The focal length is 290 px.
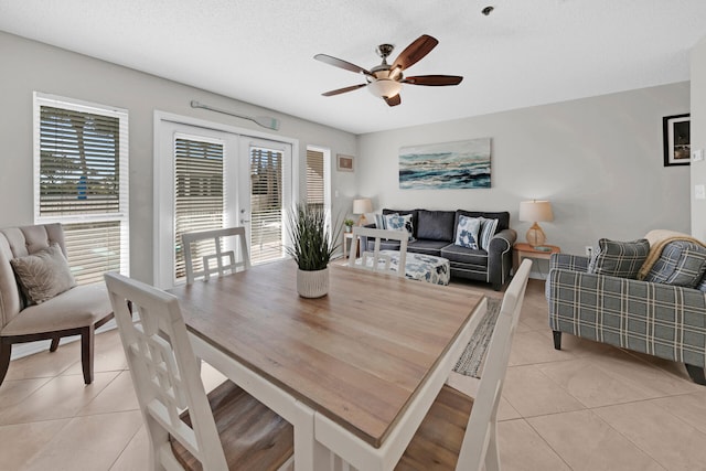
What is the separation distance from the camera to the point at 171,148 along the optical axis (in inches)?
123

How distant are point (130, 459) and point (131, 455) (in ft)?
0.09

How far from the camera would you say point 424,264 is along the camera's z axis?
3.28 m

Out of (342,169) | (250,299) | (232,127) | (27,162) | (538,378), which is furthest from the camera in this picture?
(342,169)

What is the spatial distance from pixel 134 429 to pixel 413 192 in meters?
4.58

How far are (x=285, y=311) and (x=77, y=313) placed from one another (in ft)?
5.11

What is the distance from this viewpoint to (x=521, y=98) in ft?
12.2

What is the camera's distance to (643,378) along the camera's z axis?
1.88 metres

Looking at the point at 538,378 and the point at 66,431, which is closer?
the point at 66,431

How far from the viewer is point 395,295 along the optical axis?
1.35 m

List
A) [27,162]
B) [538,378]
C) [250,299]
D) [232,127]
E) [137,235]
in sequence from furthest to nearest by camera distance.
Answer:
[232,127] > [137,235] > [27,162] > [538,378] > [250,299]

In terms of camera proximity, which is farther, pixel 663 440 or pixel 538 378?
pixel 538 378

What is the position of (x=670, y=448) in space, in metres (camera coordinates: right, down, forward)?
(1.47, 0.99, 1.37)

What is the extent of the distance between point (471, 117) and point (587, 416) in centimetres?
409

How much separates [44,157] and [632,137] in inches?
234

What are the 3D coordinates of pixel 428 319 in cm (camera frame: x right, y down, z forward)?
(28, 31, 109)

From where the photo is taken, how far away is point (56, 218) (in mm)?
2418

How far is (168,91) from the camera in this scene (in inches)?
120

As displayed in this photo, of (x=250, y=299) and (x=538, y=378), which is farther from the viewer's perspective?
(x=538, y=378)

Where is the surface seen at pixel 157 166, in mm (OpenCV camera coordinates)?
(-1980, -703, 2977)

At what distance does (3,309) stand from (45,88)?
1754 mm

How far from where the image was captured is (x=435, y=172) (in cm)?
488

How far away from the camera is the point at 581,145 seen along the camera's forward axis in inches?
149
